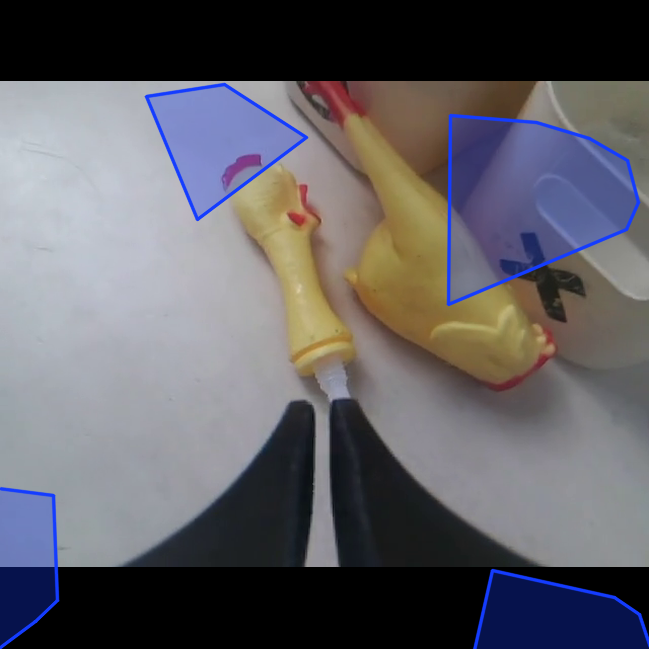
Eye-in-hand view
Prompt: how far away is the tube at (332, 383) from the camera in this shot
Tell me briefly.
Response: It's about 286 mm away.

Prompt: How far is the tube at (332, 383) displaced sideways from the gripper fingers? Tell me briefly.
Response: Around 6 mm to the right.

